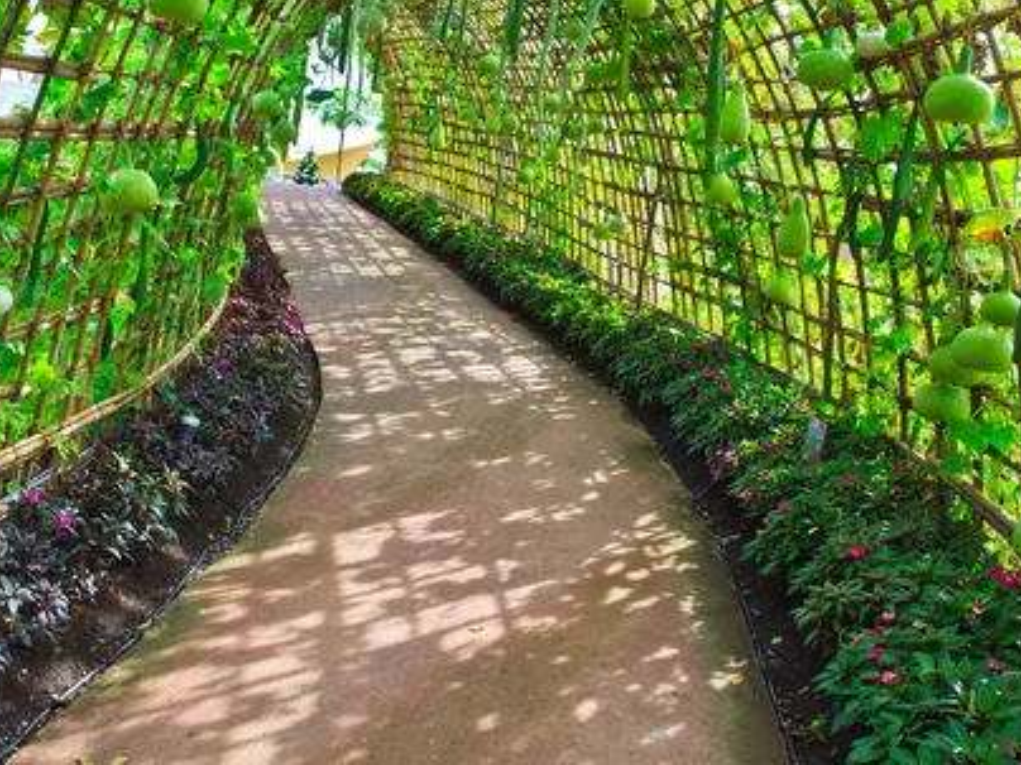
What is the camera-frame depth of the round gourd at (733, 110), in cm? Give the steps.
Opposite edges: (737, 83), (734, 145)
Physical size parallel to the image plane ≈ 15.0 cm
Apparent size = √((737 − 734)² + (145 − 83)²) = 62 px
Focal length ≈ 1020 px
Depth = focal length × physical size ÷ apparent size = 1020 × 15.0 ÷ 62 = 246.8 cm
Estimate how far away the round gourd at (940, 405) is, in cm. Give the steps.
Opposite edges: (911, 402), (969, 402)
Physical size parallel to the image plane ≈ 14.9 cm
Apparent size = 969 − 911 = 58 px
Depth = focal length × physical size ÷ apparent size = 1020 × 14.9 ÷ 58 = 262.0 cm
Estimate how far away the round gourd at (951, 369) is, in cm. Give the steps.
Opposite edges: (936, 348), (969, 387)
Physical size parallel to the image plane ≈ 12.4 cm
Apparent size = √((969 − 936)² + (387 − 348)²) = 51 px
Depth = focal length × physical size ÷ apparent size = 1020 × 12.4 ÷ 51 = 248.0 cm
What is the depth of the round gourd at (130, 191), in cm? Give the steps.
Opposite edges: (101, 194), (159, 194)
Physical size parallel to the image plane ≈ 11.6 cm
Apparent size = 159 − 101 = 58 px
Depth = focal length × physical size ÷ apparent size = 1020 × 11.6 ÷ 58 = 204.0 cm
